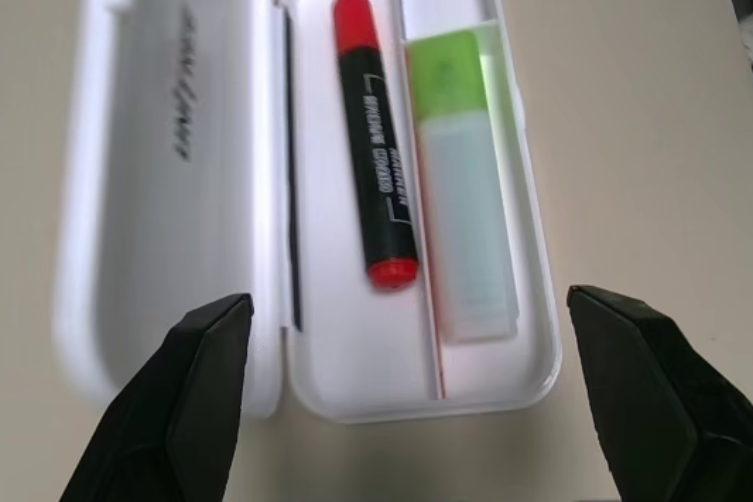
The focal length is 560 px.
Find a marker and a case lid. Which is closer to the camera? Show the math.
Marker: at (387, 234), depth ≈ 18.4 cm
Case lid: at (174, 215), depth ≈ 14.5 cm
Depths: 14.5 < 18.4
Answer: case lid
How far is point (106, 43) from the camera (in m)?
0.120
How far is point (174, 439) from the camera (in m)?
0.080
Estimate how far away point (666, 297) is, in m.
0.174
